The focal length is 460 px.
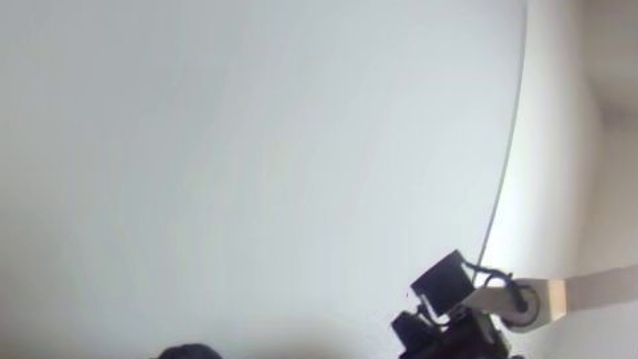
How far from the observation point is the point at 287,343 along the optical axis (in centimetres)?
90.9

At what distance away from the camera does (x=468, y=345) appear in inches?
18.58

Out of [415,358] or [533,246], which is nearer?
[415,358]

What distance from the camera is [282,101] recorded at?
830 mm

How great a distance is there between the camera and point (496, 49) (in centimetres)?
127.2

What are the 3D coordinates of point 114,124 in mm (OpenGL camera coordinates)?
(-305, 91, -648)

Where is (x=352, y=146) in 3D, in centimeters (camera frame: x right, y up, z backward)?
(7.2, 6.7, -94.7)

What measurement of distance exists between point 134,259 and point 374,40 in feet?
2.17

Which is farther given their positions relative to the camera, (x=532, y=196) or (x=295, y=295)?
(x=532, y=196)

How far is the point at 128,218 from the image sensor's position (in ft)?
2.21

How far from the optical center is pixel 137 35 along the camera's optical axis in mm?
656

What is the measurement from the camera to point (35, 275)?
0.59 meters

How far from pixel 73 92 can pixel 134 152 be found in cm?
13.6

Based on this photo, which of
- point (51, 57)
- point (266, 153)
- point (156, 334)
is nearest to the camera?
point (51, 57)

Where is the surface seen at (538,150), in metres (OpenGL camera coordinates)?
(0.795, 0.126, -1.497)

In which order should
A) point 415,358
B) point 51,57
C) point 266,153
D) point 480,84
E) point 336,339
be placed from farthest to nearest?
point 480,84 → point 336,339 → point 266,153 → point 51,57 → point 415,358

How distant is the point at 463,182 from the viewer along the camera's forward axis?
1212 millimetres

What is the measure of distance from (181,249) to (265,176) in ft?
0.66

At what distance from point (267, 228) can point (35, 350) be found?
0.47m

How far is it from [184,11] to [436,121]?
0.66m

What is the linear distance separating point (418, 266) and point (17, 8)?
1.02 meters

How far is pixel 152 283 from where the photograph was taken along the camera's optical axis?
0.71 meters

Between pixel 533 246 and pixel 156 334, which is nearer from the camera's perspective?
pixel 156 334
